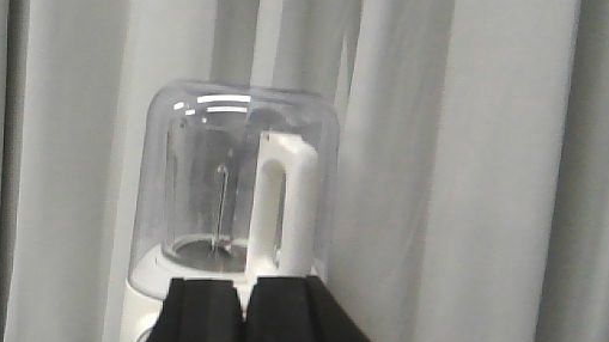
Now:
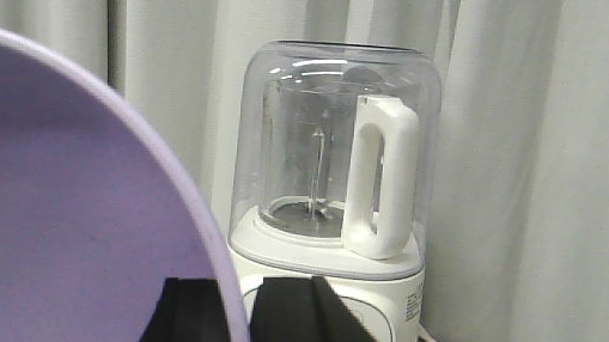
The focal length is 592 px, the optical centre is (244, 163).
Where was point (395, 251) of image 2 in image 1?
hidden
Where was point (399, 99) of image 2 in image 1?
[300, 137]
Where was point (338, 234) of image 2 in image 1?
[241, 270]
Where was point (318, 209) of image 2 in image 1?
[222, 246]
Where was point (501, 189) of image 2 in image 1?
[397, 228]
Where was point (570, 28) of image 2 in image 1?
[452, 78]
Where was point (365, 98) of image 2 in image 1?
[267, 135]
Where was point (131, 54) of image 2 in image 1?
[32, 91]
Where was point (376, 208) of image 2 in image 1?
[279, 245]
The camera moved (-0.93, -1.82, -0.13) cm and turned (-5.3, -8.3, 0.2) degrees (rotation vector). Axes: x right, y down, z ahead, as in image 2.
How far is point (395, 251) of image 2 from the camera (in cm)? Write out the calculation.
Match in image 1: hidden, so can't triangulate
Depth ~ 55.3 cm
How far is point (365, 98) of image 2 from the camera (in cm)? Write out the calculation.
Match in image 1: (267, 135)
Lens distortion: small
With the camera's turn undone = (267, 135) rotated by (5.3, 8.3, -0.2) degrees = (354, 78)
Parallax in y = 78 - 98 = -20 px
Pixels from centre = 78 - 163 = -85 px
Depth = (focal length * move down - pixels from centre * move ahead) / parallax = (592 * (-1.82) - (-85) * (-0.13)) / (-20) = (-1077.44 - 11.05) / (-20) = -1088.49 / (-20) = 54.4 cm
